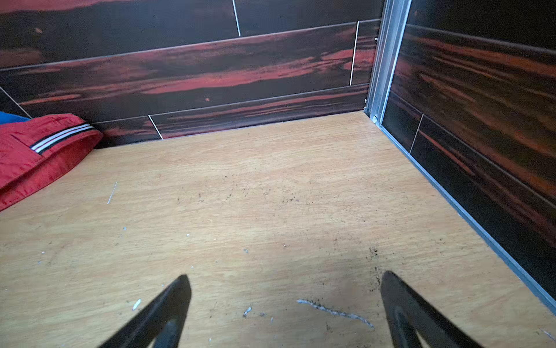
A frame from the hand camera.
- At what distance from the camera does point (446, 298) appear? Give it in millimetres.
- Somewhere near 167 millimetres.
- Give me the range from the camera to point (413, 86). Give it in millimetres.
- 346 millimetres.
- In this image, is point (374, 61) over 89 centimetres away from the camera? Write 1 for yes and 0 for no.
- 0
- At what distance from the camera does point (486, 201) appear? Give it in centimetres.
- I'd say 25.4 centimetres.
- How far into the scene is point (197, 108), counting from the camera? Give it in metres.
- Depth: 0.421 metres.
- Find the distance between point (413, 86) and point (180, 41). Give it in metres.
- Best guess: 0.423 metres.
